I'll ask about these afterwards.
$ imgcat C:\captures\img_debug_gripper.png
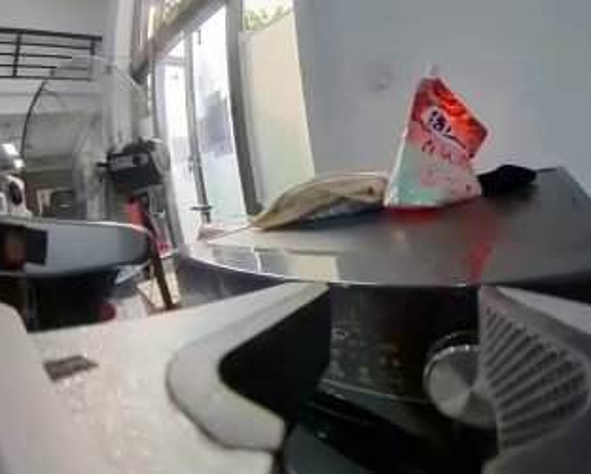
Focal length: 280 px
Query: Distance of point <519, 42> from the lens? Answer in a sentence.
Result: The estimated depth of point <519, 42> from the camera is 516 mm.
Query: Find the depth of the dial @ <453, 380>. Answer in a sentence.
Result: From the viewpoint of this photo, the dial @ <453, 380> is 170 mm away.
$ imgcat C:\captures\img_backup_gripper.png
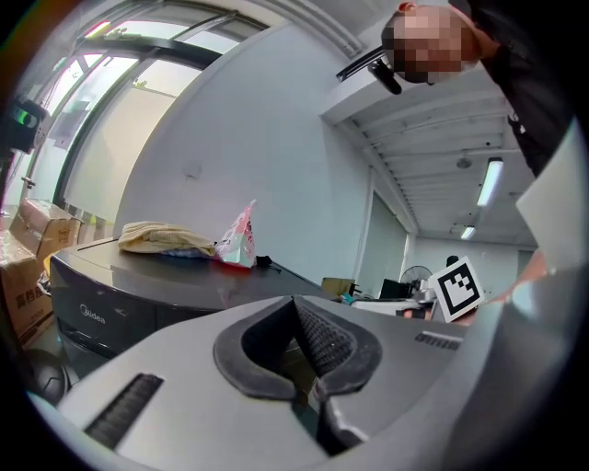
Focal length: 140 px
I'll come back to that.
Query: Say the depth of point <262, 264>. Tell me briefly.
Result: The distance between the lens and point <262, 264> is 520 mm.
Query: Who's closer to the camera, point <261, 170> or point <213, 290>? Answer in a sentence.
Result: Of point <261, 170> and point <213, 290>, the one in front from the camera's view is point <213, 290>.
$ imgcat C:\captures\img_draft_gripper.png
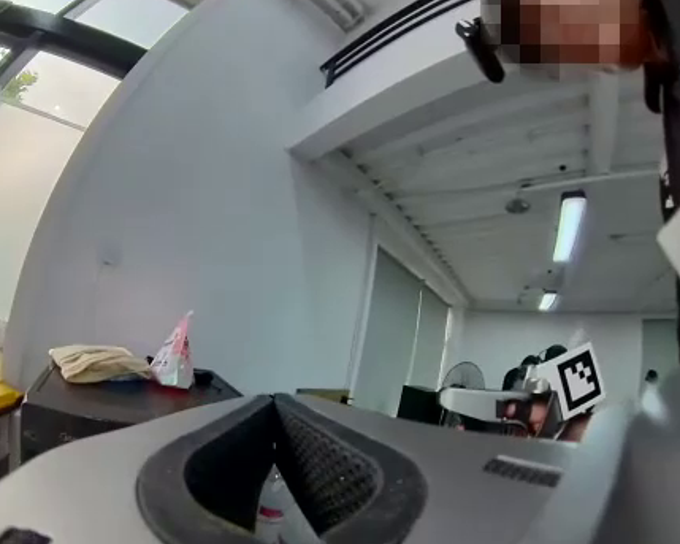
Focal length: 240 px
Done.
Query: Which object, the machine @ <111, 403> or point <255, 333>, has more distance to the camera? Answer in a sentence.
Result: Measured from the camera, the farther of the machine @ <111, 403> and point <255, 333> is point <255, 333>.
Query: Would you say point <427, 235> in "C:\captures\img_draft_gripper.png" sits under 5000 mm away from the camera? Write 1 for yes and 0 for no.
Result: 1
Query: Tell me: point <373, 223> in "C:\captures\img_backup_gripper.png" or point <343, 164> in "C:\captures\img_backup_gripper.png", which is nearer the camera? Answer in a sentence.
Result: Of point <373, 223> in "C:\captures\img_backup_gripper.png" and point <343, 164> in "C:\captures\img_backup_gripper.png", the one in front from the camera's view is point <343, 164> in "C:\captures\img_backup_gripper.png".
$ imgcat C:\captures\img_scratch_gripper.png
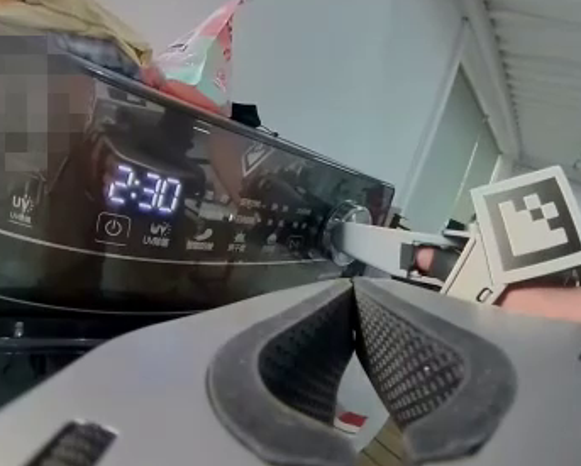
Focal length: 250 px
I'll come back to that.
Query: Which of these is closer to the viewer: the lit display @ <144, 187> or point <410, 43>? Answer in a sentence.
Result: Between the lit display @ <144, 187> and point <410, 43>, the one more in the foreground is the lit display @ <144, 187>.
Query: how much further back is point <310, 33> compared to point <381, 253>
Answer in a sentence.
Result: Subtracting the depth of point <381, 253> from that of point <310, 33> gives 647 mm.
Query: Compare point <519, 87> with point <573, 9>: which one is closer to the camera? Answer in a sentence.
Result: Out of point <519, 87> and point <573, 9>, closest to the camera is point <573, 9>.
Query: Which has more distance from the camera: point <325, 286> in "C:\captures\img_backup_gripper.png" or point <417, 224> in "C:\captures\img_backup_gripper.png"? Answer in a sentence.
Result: Ranking point <417, 224> in "C:\captures\img_backup_gripper.png" and point <325, 286> in "C:\captures\img_backup_gripper.png" by depth, the farther comes out as point <417, 224> in "C:\captures\img_backup_gripper.png".
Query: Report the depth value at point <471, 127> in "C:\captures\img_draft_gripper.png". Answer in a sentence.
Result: The camera's distance to point <471, 127> in "C:\captures\img_draft_gripper.png" comes out to 1579 mm.
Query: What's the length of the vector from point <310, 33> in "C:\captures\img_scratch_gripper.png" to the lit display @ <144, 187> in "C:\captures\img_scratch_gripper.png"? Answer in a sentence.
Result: Point <310, 33> in "C:\captures\img_scratch_gripper.png" and the lit display @ <144, 187> in "C:\captures\img_scratch_gripper.png" are 1059 mm apart.
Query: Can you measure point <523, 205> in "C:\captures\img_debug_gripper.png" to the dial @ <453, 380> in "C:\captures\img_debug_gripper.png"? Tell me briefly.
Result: Straight-line distance, point <523, 205> in "C:\captures\img_debug_gripper.png" to the dial @ <453, 380> in "C:\captures\img_debug_gripper.png": 228 mm.
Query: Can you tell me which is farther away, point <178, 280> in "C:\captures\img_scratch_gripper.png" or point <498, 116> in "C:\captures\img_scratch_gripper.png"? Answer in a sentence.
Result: Depth comparison of point <178, 280> in "C:\captures\img_scratch_gripper.png" and point <498, 116> in "C:\captures\img_scratch_gripper.png": the farther is point <498, 116> in "C:\captures\img_scratch_gripper.png".
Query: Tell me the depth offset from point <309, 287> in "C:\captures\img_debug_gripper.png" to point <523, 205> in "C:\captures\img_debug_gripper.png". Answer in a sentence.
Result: Point <523, 205> in "C:\captures\img_debug_gripper.png" is farther from the camera than point <309, 287> in "C:\captures\img_debug_gripper.png" by 144 mm.
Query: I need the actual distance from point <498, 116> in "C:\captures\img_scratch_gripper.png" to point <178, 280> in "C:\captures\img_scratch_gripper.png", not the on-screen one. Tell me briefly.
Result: Straight-line distance, point <498, 116> in "C:\captures\img_scratch_gripper.png" to point <178, 280> in "C:\captures\img_scratch_gripper.png": 4090 mm.
